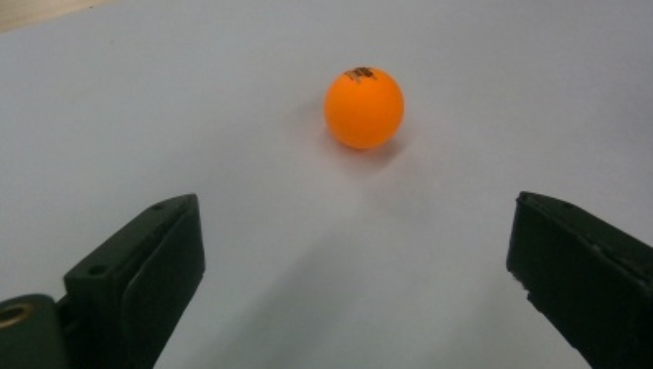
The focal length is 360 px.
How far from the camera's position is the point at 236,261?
0.15 m

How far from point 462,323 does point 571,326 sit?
3.33 inches

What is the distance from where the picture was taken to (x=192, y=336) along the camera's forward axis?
0.13 metres

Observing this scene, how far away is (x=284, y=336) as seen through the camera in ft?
0.44

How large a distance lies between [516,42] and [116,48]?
281 millimetres

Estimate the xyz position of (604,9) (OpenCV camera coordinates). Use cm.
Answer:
(23.8, -15.1, 31.1)

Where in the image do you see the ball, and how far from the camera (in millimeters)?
(365,107), 165 millimeters

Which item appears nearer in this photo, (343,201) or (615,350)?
(615,350)

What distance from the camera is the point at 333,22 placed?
10.36 inches

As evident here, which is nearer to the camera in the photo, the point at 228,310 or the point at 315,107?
the point at 228,310

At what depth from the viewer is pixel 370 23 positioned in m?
0.27

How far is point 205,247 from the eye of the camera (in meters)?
0.15

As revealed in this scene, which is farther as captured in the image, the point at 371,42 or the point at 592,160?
the point at 371,42

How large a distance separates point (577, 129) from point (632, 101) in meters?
0.06

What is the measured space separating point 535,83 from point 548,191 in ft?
0.31

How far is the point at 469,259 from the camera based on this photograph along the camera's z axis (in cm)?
16.1

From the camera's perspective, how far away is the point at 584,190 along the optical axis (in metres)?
0.19

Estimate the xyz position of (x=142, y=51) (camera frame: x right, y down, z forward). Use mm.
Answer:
(-117, -84, 224)
